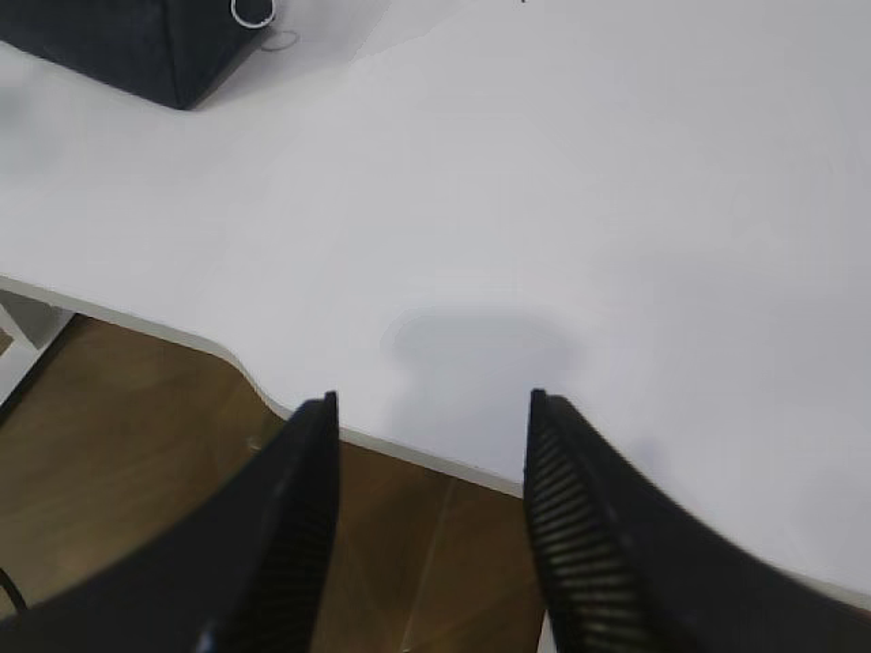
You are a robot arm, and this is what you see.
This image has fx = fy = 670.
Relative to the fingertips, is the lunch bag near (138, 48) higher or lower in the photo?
higher
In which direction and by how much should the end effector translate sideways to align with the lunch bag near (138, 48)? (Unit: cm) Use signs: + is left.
+18.3
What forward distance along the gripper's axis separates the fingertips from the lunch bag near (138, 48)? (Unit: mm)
372
